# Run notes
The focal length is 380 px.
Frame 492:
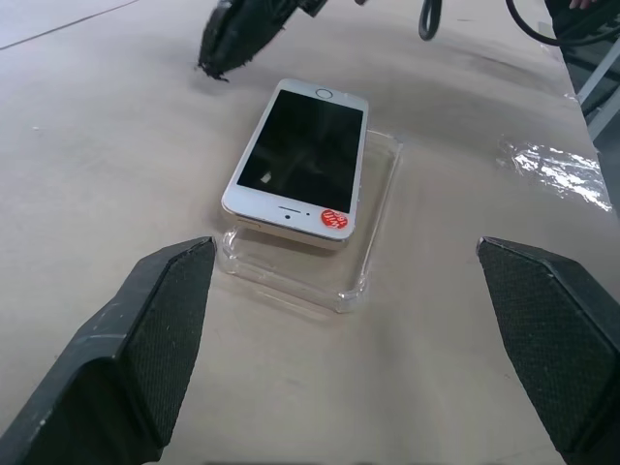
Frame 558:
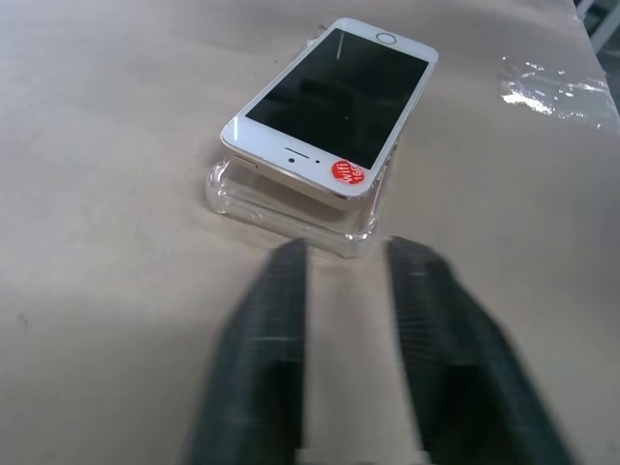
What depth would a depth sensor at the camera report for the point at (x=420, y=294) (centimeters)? It's about 7 cm away.
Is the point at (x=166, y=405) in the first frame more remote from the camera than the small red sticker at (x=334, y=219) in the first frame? no
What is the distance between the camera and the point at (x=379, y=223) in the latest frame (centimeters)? Looks like 13 cm.
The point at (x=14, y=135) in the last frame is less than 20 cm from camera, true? yes
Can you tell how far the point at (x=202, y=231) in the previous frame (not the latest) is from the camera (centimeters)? It's roughly 16 cm from the lens.
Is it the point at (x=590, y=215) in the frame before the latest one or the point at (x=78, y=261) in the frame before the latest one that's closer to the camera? The point at (x=78, y=261) in the frame before the latest one is in front.
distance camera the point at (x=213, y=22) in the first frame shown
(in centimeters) Looks like 20 cm.
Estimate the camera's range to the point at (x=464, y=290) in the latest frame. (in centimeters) 7 cm, roughly.
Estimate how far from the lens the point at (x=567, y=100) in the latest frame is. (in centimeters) About 21 cm from the camera.
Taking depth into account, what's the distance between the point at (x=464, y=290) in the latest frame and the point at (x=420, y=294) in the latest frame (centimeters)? They're about 1 cm apart.
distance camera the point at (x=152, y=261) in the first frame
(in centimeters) 8 cm or so.
